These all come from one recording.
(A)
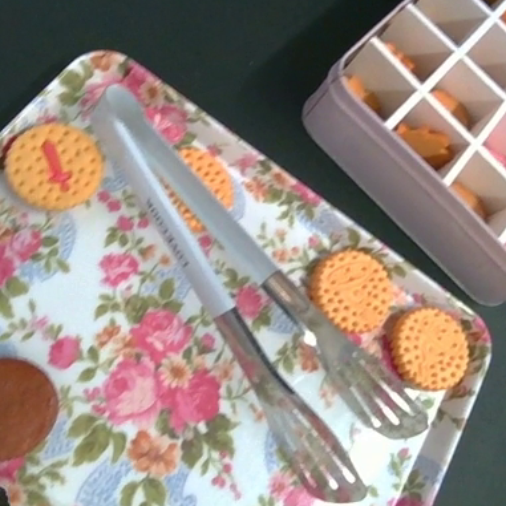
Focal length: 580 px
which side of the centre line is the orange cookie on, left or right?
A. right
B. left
B. left
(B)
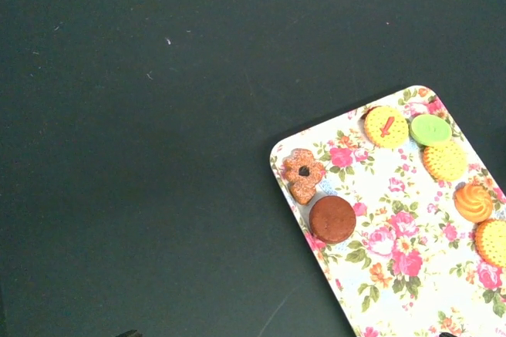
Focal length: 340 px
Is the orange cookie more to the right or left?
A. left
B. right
B. right
